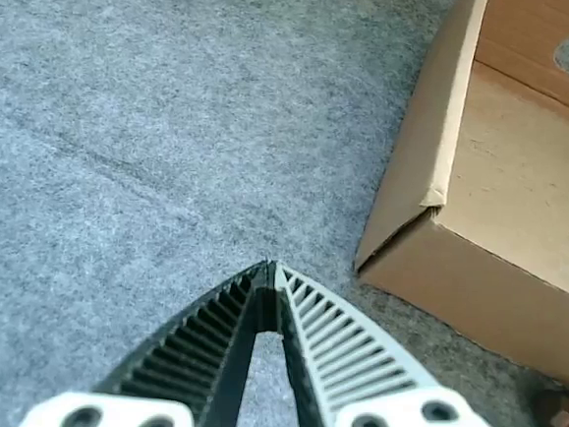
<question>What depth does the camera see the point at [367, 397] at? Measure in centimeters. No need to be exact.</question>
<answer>Around 8 cm.</answer>
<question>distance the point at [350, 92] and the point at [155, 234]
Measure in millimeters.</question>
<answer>Around 142 mm.</answer>
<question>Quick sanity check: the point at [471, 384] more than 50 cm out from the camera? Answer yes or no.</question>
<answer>No.</answer>
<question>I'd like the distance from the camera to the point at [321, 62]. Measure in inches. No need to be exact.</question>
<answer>Around 10 in.</answer>
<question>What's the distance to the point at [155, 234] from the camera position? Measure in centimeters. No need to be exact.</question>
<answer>Around 19 cm.</answer>
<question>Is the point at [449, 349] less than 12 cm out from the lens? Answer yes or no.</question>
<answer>No.</answer>
